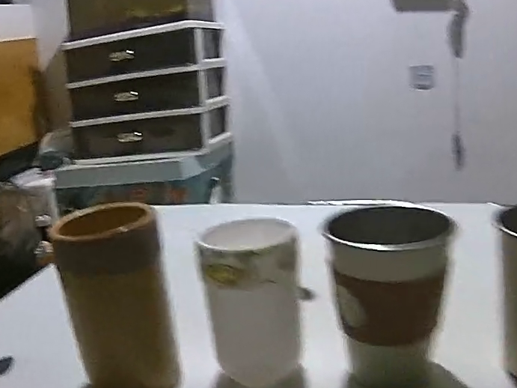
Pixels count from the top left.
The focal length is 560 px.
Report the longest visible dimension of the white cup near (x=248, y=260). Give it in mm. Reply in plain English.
It's 112 mm long.
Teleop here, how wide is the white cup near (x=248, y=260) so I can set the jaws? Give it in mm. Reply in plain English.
I'd say 57 mm.
